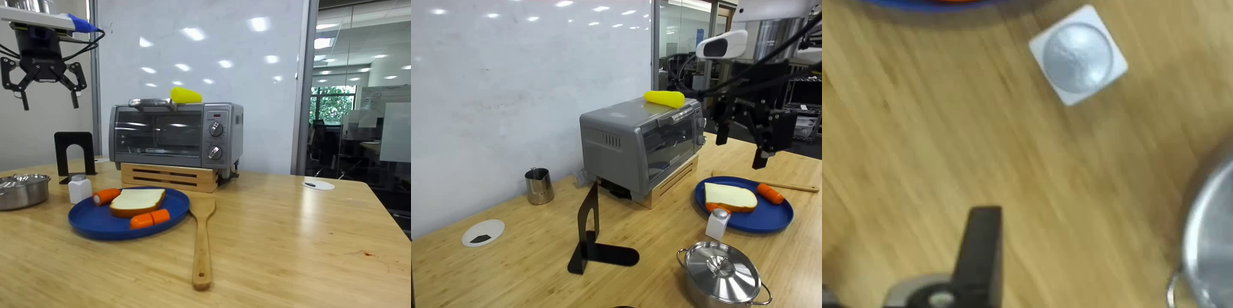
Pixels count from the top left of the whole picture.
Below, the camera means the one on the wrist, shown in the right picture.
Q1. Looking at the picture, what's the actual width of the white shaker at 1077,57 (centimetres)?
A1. ~3.5 centimetres

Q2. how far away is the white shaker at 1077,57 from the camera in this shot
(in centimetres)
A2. ~31.4 centimetres

